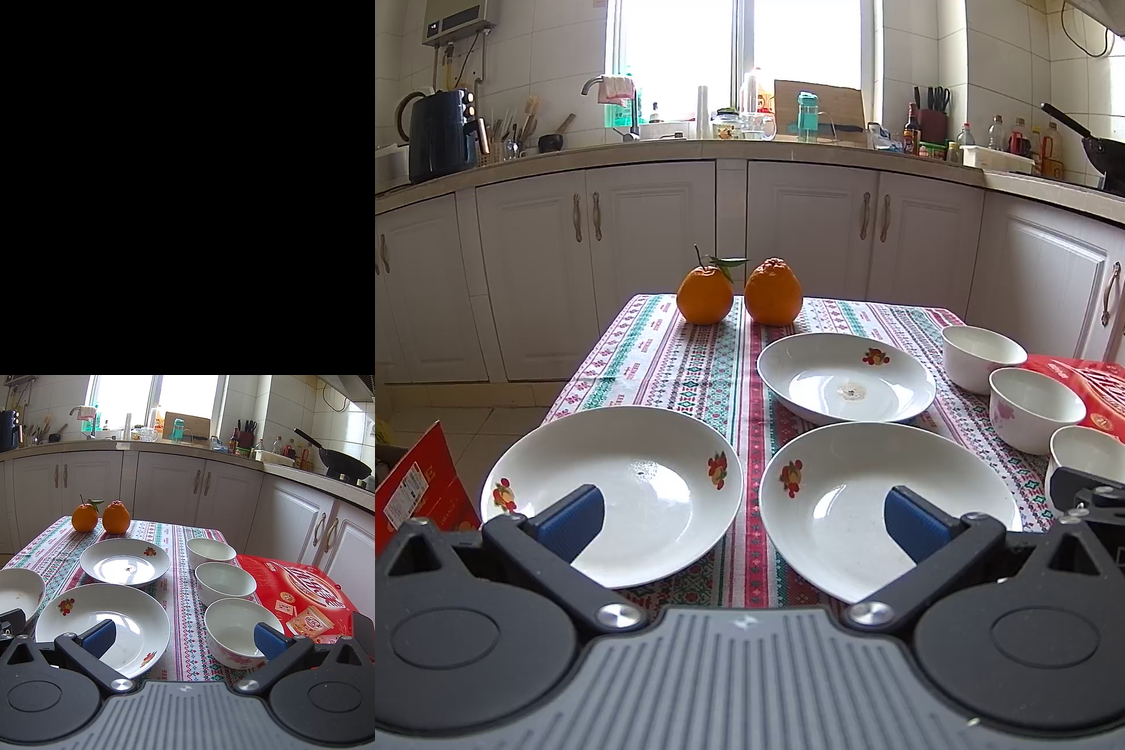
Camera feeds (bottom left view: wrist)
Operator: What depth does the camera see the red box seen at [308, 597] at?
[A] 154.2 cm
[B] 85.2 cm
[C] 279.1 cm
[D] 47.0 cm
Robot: D
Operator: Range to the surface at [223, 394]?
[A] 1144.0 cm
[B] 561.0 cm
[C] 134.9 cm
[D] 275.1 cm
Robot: C
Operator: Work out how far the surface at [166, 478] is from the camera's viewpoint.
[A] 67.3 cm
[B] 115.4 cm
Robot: B
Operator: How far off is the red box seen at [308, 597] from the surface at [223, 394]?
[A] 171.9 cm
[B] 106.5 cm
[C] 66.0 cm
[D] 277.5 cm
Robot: A
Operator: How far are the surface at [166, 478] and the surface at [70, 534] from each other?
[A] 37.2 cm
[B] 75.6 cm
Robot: B
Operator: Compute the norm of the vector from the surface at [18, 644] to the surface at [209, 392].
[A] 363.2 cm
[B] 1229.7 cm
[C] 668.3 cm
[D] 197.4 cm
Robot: D
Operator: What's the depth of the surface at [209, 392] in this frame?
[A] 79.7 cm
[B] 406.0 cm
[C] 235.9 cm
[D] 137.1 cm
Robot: D
